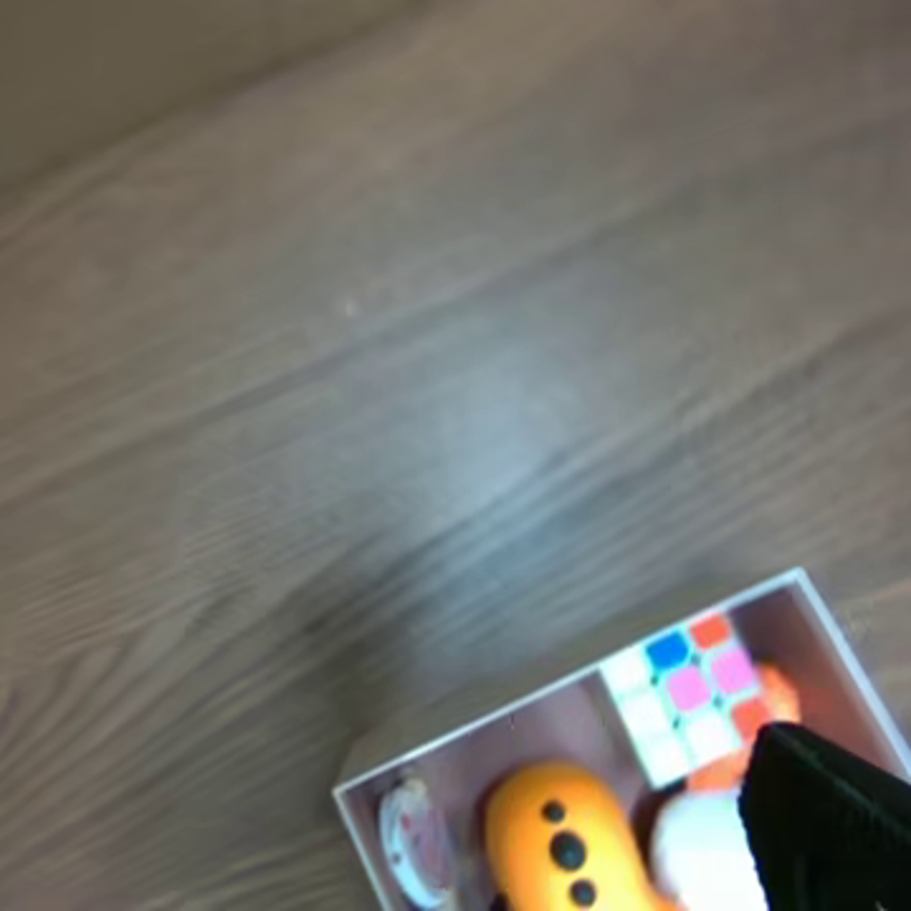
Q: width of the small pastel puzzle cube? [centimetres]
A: About 5.6 centimetres.
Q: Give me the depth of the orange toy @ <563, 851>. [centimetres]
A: About 31.4 centimetres.
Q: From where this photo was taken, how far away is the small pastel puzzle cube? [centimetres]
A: About 32.9 centimetres.
